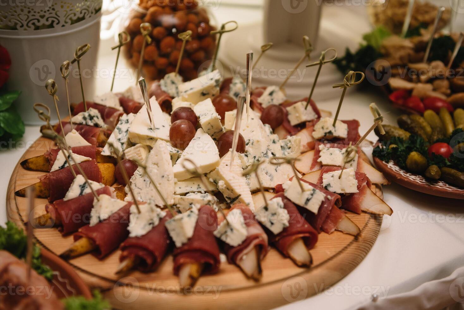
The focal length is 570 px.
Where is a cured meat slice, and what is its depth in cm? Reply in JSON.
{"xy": [201, 244], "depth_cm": 43.6}
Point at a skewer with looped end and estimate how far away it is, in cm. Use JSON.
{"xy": [65, 76], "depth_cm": 51.8}
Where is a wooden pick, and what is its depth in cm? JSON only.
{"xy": [236, 127], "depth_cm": 48.9}
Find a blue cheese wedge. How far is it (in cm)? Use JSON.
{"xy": [157, 176], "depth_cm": 49.0}
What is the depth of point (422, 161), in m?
0.536
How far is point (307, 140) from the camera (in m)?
0.582
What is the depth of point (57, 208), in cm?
46.9
